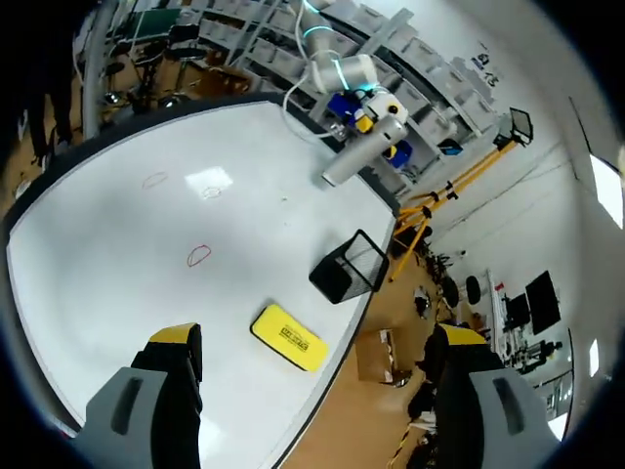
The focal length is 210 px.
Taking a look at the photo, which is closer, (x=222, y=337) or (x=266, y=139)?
(x=222, y=337)

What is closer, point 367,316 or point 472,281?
point 367,316

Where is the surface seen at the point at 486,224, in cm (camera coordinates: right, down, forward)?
(211.2, -18.5, 192.9)

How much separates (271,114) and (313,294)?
534 millimetres

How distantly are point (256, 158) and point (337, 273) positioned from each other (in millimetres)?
297

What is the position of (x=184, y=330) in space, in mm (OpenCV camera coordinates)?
(-61, 42, 73)

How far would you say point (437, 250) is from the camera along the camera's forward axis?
8.118 feet

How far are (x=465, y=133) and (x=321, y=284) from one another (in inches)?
78.23

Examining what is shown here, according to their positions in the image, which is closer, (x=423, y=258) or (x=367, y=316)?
(x=367, y=316)

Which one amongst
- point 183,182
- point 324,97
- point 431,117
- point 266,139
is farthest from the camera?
point 324,97

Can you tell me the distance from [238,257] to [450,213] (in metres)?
2.55

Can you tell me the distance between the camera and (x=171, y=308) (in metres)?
0.20

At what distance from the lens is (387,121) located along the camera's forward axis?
0.960 feet

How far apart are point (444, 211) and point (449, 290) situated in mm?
1036

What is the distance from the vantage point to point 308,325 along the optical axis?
0.985ft

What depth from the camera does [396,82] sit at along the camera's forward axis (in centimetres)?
121.9

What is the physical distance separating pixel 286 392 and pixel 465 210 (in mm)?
2608

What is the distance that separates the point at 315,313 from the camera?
1.045 feet

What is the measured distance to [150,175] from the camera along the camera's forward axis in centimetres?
25.5

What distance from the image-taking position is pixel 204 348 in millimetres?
203

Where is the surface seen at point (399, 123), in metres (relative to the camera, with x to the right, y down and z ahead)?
(0.138, -0.194, 0.288)

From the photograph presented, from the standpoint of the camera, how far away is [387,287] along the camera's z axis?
1.68 metres

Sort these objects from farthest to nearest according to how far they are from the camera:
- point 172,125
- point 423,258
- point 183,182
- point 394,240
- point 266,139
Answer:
point 423,258
point 394,240
point 266,139
point 172,125
point 183,182
